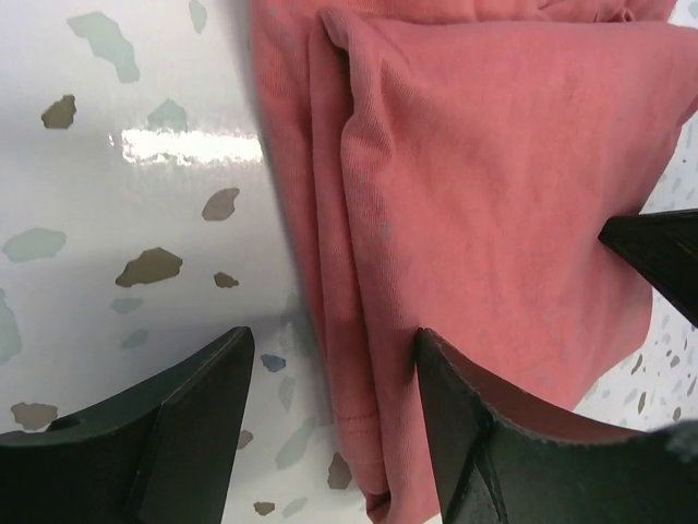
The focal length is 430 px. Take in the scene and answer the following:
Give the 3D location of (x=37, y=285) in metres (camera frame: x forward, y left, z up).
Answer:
(0.116, 0.088, -0.005)

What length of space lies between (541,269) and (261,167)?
0.142m

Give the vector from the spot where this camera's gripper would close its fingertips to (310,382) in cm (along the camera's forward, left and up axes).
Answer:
(2.4, 1.0, -2.3)

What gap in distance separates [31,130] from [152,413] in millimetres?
83

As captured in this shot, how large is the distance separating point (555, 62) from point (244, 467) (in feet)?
0.637

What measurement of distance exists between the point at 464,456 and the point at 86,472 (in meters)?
0.067

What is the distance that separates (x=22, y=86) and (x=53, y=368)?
0.251 ft

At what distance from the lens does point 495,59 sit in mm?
143

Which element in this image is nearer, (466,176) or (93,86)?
(93,86)

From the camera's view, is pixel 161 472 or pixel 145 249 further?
pixel 145 249

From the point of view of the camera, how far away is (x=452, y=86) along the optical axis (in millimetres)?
133

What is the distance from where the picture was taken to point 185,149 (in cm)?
12.9

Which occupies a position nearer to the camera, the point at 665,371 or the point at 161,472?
the point at 161,472

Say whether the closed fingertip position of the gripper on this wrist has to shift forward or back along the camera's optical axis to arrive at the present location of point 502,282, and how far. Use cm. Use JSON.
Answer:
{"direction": "forward", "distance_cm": 3.9}

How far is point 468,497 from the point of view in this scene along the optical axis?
0.084 m

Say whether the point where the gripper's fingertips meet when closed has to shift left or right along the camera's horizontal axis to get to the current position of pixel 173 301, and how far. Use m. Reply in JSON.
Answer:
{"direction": "left", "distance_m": 0.051}

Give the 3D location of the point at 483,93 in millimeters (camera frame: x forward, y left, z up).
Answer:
(142, -43, 58)

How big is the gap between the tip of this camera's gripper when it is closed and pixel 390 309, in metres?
0.023

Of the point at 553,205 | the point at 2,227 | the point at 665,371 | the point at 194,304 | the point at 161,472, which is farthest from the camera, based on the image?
the point at 665,371

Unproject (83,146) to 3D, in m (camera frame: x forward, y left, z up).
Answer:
(0.115, 0.075, 0.032)

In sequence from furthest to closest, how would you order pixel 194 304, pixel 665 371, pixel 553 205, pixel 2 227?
pixel 665 371
pixel 553 205
pixel 194 304
pixel 2 227

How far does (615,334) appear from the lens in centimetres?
27.3

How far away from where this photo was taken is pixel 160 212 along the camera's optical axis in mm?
129

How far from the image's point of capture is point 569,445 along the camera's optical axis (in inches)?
1.77

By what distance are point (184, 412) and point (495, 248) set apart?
5.39 inches

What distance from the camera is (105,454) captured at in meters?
0.061

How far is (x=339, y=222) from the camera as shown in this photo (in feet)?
0.458
